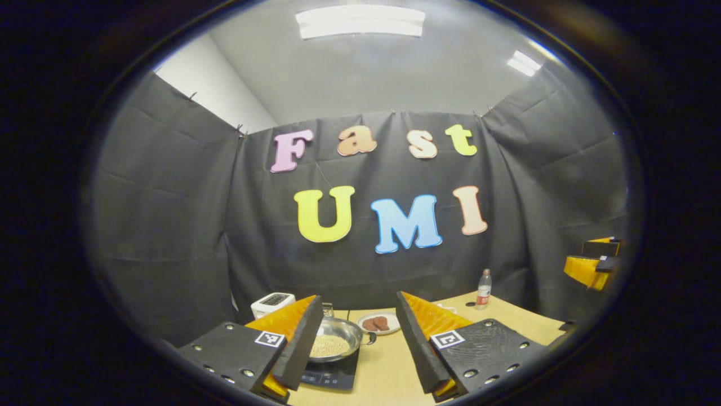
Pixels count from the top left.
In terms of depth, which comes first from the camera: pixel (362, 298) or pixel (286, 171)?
Weighing pixel (362, 298) against pixel (286, 171) for camera distance, the nearer is pixel (362, 298).
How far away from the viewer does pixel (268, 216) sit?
Pixel (268, 216) is at a depth of 98.5 centimetres.
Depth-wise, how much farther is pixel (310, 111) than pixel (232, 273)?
Taking pixel (232, 273) as the reference, pixel (310, 111) is farther away by 154.5 centimetres.
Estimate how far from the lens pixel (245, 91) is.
The z-distance from the camera to pixel (245, 91) is 161.7 centimetres.
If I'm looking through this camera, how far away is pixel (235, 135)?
Pixel (235, 135) appears at a camera distance of 114.6 centimetres.
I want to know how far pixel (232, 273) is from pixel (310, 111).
Going straight from pixel (232, 273) to pixel (310, 111) covers 266.2 centimetres.
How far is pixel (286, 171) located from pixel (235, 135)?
The distance from pixel (286, 171) to pixel (235, 135) is 72.2 centimetres.
